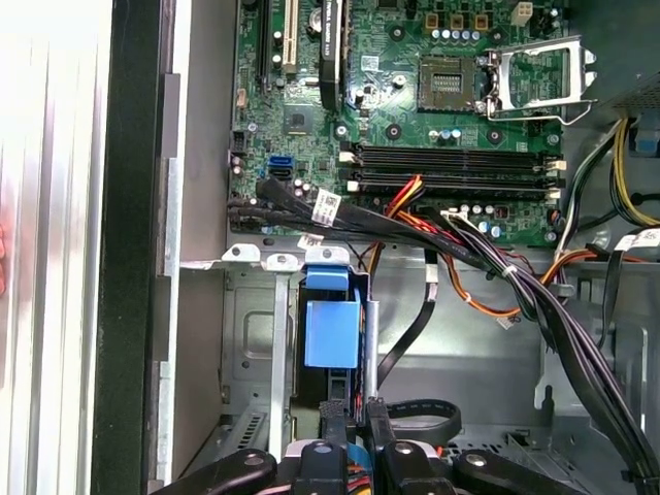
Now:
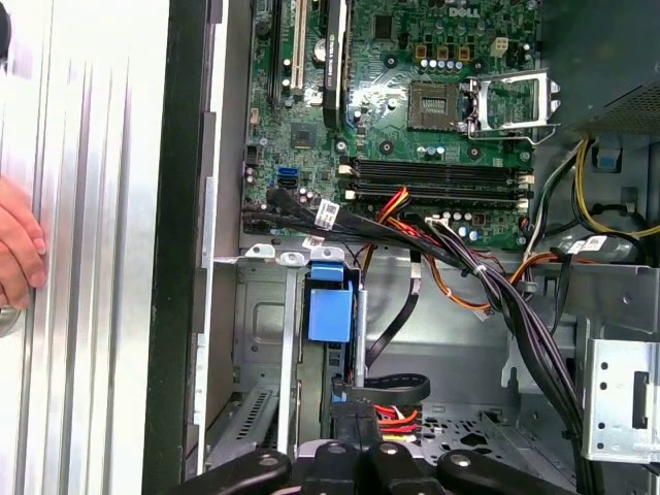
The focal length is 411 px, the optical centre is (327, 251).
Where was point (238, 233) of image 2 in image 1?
[225, 233]
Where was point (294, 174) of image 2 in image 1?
[288, 164]
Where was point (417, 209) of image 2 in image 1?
[430, 202]
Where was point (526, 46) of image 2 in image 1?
[553, 12]
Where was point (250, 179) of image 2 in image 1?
[237, 171]
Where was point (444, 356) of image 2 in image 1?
[463, 370]
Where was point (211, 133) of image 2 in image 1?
[175, 101]
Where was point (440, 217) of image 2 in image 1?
[458, 210]
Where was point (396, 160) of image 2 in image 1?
[405, 146]
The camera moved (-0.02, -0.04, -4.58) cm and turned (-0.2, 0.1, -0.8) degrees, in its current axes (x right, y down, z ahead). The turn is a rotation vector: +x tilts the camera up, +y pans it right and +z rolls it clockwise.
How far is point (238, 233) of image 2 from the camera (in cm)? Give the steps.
Same point in image 1: (225, 233)
Lens distortion: small
Corrected for the turn = (225, 233) rotated by (0.2, -0.1, 0.8) degrees = (224, 230)
Disparity in x = 224 - 238 = -14 px
Pixels from centre = 224 - 327 = -103 px
Depth = (focal length * move right - pixels from centre * move ahead) / disparity = (411 * (-0.02) - (-103) * (-4.58)) / (-14) = (-8.22 - 471.74) / (-14) = -479.96 / (-14) = 34.3 cm
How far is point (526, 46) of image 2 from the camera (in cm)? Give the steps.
Same point in image 1: (553, 12)
Lens distortion: small
Corrected for the turn = (553, 12) rotated by (0.2, -0.1, 0.8) degrees = (556, 13)
Disparity in y = 13 - 46 = -33 px
Pixels from centre = 13 - 251 = -238 px
Depth = (focal length * move down - pixels from centre * move ahead) / disparity = (411 * (-0.04) - (-238) * (-4.58)) / (-33) = (-16.44 - 1090.04) / (-33) = -1106.48 / (-33) = 33.5 cm
